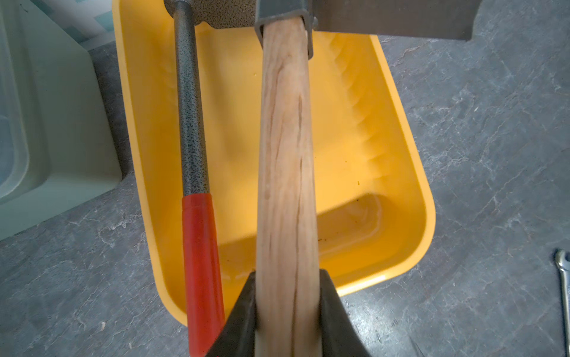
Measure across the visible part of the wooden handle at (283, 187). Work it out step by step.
Real size ~ 2.3 cm
Edges: (258, 187), (314, 187)
Size in the image = 314 - 258 = 56 px
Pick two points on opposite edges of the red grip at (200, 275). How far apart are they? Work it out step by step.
Real size ~ 2.6 cm
Edges: (185, 276), (219, 274)
Size in the image = sqrt((219 - 185)**2 + (276 - 274)**2) = 34 px
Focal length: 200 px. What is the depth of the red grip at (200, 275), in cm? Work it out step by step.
Depth = focal length * real size / size in the image = 200 * 2.6 / 34 = 15.3 cm
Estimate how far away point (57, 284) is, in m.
0.24
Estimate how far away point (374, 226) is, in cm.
24.1
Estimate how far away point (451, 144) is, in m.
0.26
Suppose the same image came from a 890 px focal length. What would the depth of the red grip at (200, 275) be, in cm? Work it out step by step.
Depth = focal length * real size / size in the image = 890 * 2.6 / 34 = 68.1 cm
